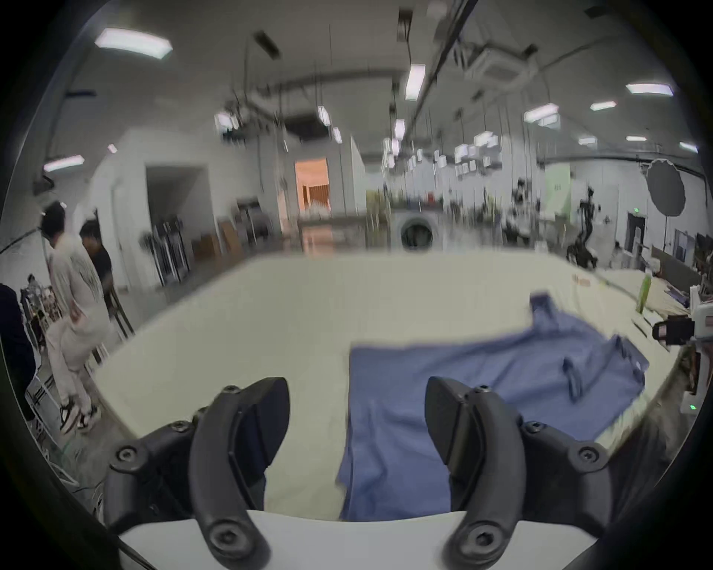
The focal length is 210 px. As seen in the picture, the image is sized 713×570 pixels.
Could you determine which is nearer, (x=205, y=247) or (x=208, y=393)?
(x=208, y=393)

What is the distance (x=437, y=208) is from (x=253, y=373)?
2229 millimetres

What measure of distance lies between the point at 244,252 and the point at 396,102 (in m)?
8.137

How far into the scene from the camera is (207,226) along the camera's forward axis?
4537 mm

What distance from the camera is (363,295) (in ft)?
2.195

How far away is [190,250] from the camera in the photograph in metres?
4.808

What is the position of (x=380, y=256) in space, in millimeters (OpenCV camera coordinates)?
(125, -151, 1094)

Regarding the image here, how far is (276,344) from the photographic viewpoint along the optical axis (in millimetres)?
451

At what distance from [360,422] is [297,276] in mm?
696

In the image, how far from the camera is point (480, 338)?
42.1 centimetres

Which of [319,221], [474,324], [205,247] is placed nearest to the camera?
[474,324]

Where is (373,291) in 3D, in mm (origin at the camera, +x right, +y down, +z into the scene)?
(55, 22, 690)

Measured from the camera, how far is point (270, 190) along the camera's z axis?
6044mm

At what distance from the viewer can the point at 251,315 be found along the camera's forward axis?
571 millimetres

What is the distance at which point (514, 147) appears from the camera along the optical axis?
4.675 metres

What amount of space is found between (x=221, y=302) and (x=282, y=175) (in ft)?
23.382

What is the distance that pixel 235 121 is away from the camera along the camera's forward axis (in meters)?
4.144

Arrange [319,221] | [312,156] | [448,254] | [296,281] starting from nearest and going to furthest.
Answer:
1. [296,281]
2. [448,254]
3. [319,221]
4. [312,156]

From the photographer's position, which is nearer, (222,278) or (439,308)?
(439,308)

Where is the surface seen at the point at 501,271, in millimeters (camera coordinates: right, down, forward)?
(647, -64, 803)

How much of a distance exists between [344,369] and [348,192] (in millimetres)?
7071

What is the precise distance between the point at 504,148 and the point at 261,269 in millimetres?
8341

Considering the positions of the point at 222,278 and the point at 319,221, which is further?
the point at 319,221
